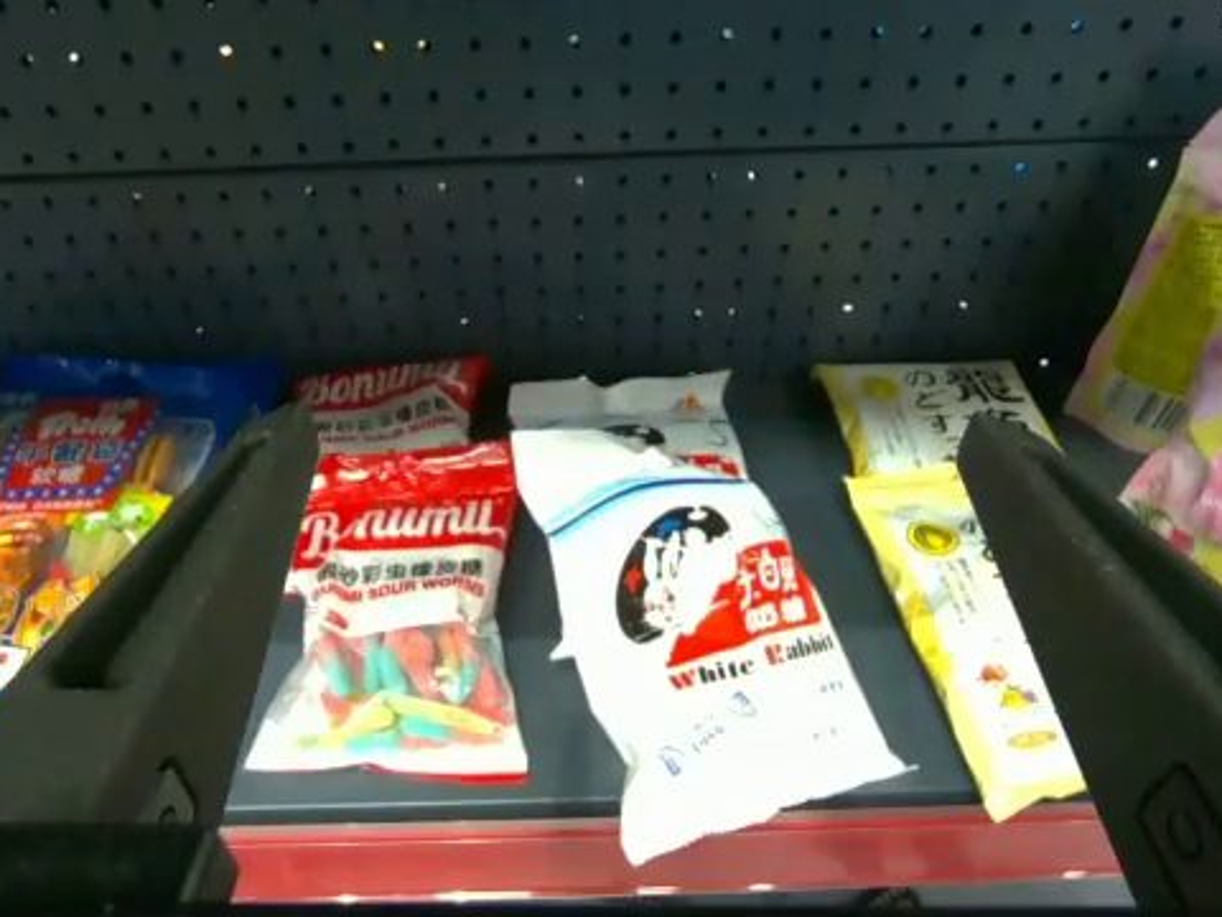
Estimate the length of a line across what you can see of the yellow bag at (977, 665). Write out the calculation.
Actual span ≈ 16.2 cm
Edge pixels: (900, 474), (1032, 800)
Span in the image = √((1032 - 900)² + (800 - 474)²) = 352 px
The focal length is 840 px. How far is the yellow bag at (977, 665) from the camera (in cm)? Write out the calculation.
Distance = focal length · actual span / span in the image = 840 · 16.2 / 352 = 38.7 cm
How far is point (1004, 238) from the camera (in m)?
0.432
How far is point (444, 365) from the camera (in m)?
0.464
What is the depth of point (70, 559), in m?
0.373
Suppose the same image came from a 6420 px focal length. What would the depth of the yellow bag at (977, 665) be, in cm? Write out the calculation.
Distance = focal length · actual span / span in the image = 6420 · 16.2 / 352 = 295.5 cm
